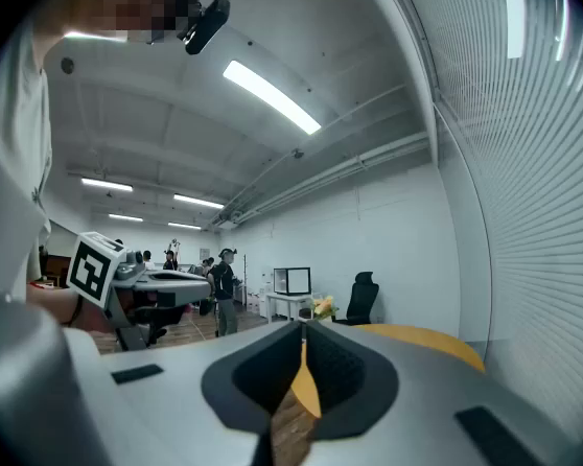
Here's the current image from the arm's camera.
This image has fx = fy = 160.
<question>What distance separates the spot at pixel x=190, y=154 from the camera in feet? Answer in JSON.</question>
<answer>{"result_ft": 9.3}</answer>
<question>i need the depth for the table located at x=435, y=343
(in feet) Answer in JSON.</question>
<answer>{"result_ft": 1.8}</answer>
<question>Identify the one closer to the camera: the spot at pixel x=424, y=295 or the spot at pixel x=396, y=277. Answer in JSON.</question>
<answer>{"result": "spot at pixel x=424, y=295"}</answer>
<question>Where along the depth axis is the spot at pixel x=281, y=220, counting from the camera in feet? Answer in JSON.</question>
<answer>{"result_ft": 12.7}</answer>
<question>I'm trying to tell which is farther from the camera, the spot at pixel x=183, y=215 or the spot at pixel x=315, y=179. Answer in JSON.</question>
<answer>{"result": "spot at pixel x=183, y=215"}</answer>
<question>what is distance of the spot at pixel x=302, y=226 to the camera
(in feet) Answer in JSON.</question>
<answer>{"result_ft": 11.0}</answer>
